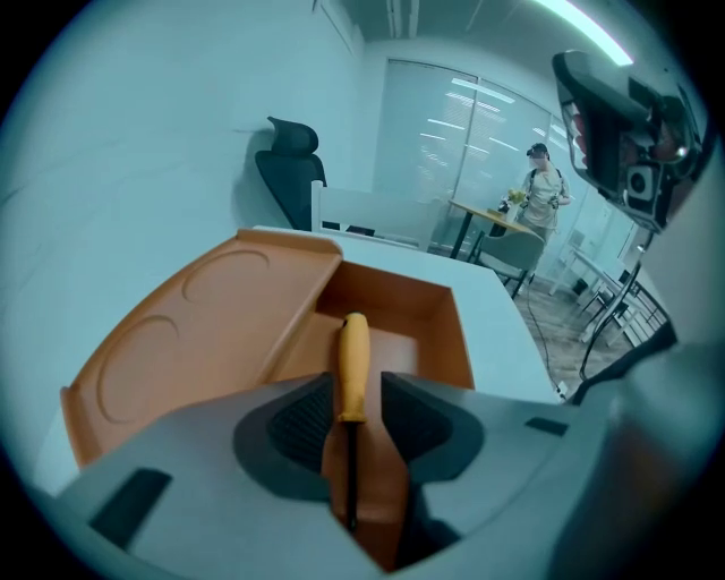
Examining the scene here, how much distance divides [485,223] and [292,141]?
7.648ft

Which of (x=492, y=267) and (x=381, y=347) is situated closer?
(x=381, y=347)

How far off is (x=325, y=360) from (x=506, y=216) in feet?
5.614

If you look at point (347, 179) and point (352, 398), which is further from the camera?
point (347, 179)

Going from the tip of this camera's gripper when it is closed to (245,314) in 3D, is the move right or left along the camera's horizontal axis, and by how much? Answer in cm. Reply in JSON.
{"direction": "left", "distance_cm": 8.3}

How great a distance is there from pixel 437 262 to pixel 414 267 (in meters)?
0.067

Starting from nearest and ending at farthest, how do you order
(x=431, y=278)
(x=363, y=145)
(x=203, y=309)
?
(x=203, y=309)
(x=431, y=278)
(x=363, y=145)

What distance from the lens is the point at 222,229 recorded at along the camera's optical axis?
0.535 metres

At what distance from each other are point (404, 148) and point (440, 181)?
0.602 meters

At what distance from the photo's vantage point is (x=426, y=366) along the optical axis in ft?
0.464

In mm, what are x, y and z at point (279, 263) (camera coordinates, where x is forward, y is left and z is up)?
(145, 73, 24)

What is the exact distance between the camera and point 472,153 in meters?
1.537

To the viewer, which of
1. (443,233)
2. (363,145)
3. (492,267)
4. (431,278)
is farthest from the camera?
(443,233)

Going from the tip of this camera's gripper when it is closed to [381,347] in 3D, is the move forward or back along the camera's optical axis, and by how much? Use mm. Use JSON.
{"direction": "forward", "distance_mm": 44}

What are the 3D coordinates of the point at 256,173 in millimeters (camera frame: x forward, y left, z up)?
(609, 462, 521)

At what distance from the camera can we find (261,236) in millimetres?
172

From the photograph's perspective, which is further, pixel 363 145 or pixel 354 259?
pixel 363 145

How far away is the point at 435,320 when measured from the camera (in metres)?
0.169

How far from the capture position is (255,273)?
13.2 centimetres

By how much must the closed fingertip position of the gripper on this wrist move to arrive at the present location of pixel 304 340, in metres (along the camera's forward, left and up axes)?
(0.040, 0.059, 0.006)

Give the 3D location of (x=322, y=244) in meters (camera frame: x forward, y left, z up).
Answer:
(0.161, 0.036, 0.044)

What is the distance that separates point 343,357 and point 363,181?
7.959ft

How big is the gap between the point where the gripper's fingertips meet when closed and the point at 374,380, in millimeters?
28

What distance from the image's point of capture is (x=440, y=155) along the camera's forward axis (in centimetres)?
165.7

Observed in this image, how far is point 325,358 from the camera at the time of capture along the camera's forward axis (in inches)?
5.43

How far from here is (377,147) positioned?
175.2 centimetres

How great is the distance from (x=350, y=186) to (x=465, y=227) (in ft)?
4.769
